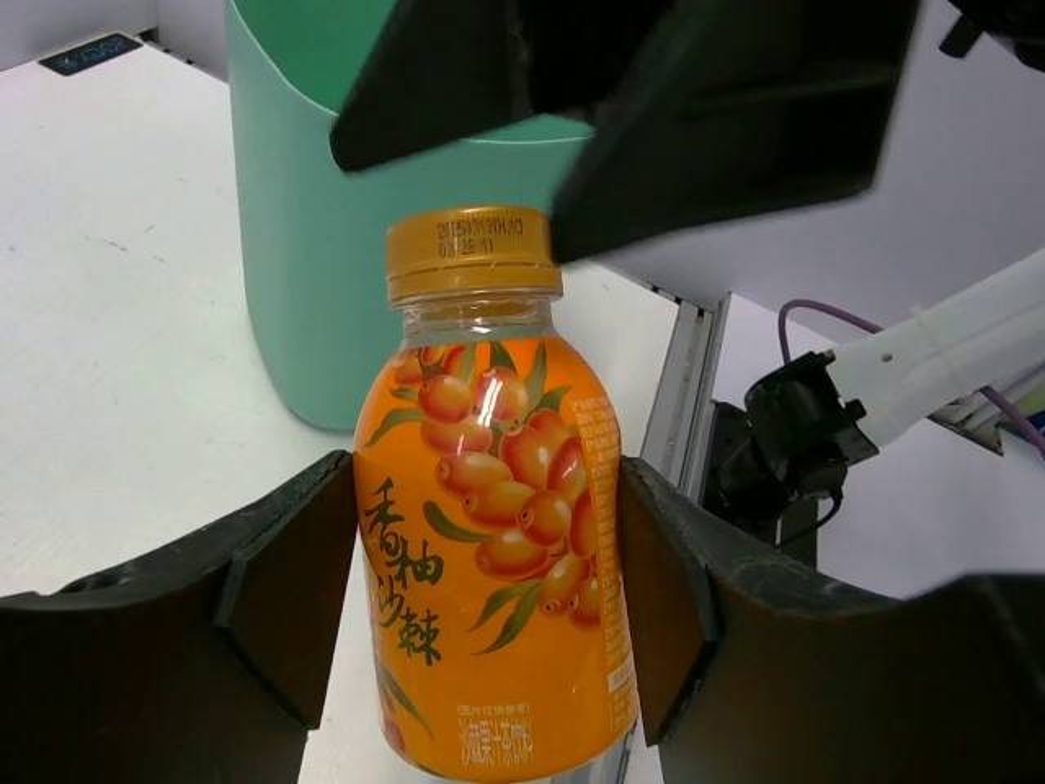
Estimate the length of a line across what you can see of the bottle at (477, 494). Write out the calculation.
True size: about 5.5 cm
Edges: (357, 503), (614, 485)
Size in the image = sqrt((614 - 357)^2 + (503 - 485)^2) = 258 px
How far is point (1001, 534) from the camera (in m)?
0.64
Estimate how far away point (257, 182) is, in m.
0.33
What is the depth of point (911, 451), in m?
0.68
